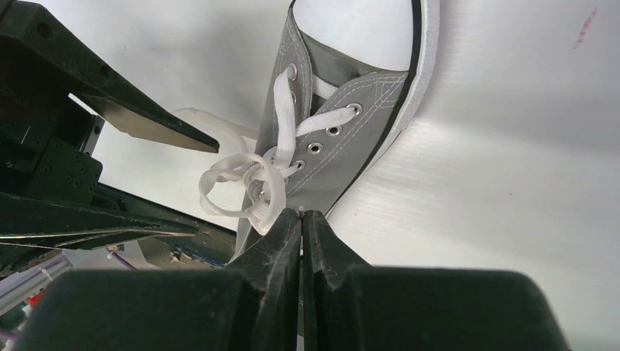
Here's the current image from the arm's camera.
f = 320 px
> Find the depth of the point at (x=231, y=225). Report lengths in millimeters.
The camera is 356 millimeters from the point at (x=231, y=225).
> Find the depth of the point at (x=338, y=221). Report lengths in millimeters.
The camera is 275 millimeters from the point at (x=338, y=221).
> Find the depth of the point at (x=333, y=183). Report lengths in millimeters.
The camera is 214 millimeters from the point at (x=333, y=183).
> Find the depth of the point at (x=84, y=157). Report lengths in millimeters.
The camera is 204 millimeters from the point at (x=84, y=157).
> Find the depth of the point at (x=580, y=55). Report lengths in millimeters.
The camera is 149 millimeters from the point at (x=580, y=55).
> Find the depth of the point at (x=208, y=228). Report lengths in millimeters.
The camera is 381 millimeters from the point at (x=208, y=228).
